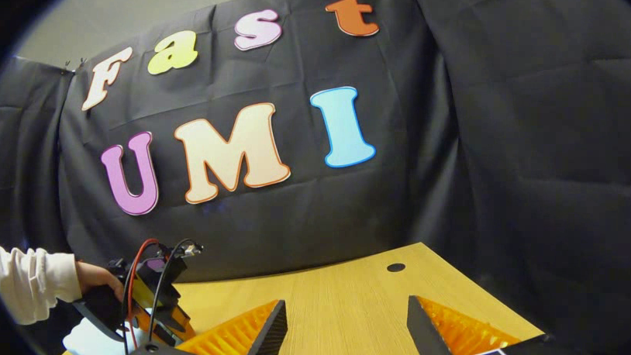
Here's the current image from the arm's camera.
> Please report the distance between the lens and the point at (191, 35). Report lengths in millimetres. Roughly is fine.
847 millimeters
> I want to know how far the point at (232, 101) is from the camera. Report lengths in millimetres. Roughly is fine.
846 millimeters
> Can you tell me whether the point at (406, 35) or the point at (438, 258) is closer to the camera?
the point at (438, 258)
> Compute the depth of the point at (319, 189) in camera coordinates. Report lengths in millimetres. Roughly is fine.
818 millimeters
